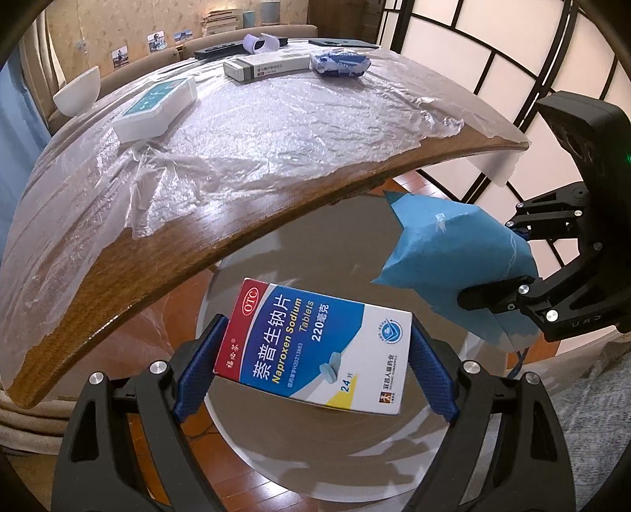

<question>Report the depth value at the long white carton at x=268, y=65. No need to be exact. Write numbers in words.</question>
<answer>One hundred ninety-seven millimetres</answer>
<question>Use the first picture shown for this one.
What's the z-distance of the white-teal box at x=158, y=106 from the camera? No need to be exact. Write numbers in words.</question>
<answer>One hundred twenty-five millimetres</answer>
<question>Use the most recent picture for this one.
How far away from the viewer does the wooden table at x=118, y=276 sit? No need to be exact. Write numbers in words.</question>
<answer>Eighty-nine millimetres</answer>
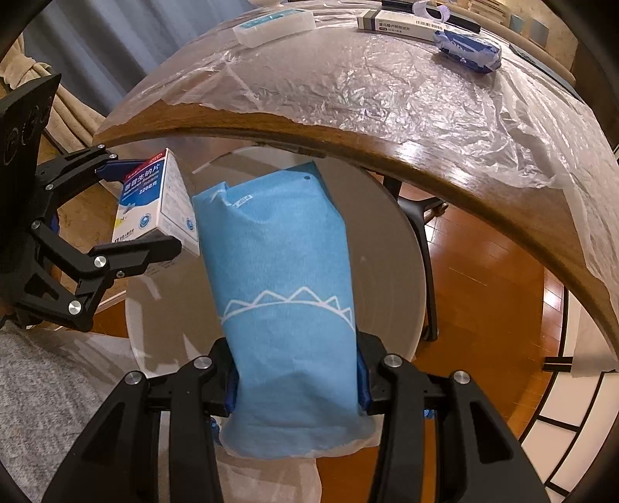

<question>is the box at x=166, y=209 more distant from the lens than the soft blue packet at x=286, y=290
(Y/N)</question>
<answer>Y</answer>
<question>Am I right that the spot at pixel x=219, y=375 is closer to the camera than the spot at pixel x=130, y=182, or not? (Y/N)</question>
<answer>Y</answer>
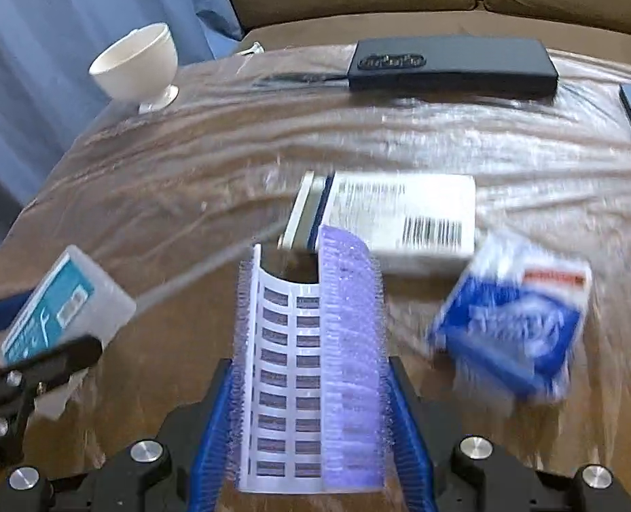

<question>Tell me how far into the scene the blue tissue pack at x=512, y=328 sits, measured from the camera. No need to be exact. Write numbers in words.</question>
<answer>One hundred forty-two millimetres</answer>
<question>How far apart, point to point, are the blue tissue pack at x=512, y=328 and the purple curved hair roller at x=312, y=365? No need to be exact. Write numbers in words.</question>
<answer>Eighty-three millimetres</answer>
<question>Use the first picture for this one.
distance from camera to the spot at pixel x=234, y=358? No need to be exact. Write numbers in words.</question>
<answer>Eighty-two millimetres</answer>
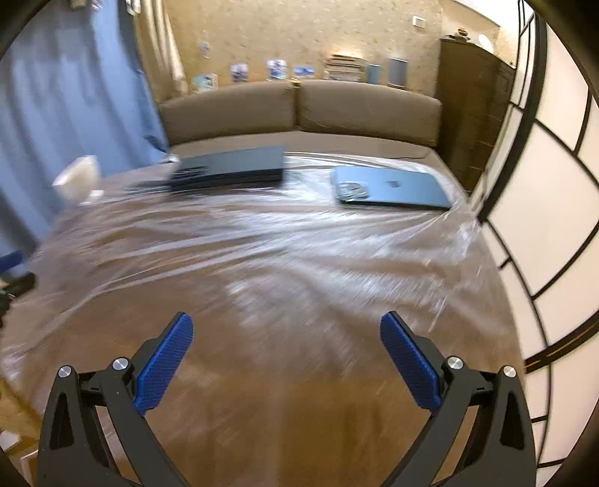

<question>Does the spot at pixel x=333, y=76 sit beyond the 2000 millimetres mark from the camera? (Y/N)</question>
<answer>N</answer>
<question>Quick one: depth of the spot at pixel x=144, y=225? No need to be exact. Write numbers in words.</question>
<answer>Two hundred twenty-seven millimetres</answer>
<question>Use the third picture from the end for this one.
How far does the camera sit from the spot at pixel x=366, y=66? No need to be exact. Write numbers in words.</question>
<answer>One hundred sixteen millimetres</answer>
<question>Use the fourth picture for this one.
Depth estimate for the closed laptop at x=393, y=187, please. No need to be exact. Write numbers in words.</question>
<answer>Two hundred thirty-three millimetres</answer>
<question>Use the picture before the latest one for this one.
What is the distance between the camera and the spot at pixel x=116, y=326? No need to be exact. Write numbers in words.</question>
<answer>One hundred eighty-eight millimetres</answer>
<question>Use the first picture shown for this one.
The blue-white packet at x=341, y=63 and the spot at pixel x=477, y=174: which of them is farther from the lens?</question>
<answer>The spot at pixel x=477, y=174</answer>
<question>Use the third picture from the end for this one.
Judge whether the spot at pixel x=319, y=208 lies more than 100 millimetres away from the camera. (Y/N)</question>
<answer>N</answer>
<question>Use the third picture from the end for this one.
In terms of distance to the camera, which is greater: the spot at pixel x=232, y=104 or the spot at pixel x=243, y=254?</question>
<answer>The spot at pixel x=232, y=104</answer>
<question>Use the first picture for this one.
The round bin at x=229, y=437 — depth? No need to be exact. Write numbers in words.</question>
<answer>One hundred eighteen millimetres</answer>
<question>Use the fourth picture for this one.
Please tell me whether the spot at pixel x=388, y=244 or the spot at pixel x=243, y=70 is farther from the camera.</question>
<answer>The spot at pixel x=243, y=70</answer>
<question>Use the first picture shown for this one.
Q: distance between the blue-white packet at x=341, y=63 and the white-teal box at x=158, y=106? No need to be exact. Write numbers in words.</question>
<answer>One hundred eighty-three millimetres</answer>
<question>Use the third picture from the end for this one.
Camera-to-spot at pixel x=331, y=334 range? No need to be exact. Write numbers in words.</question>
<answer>Seventy-four millimetres</answer>
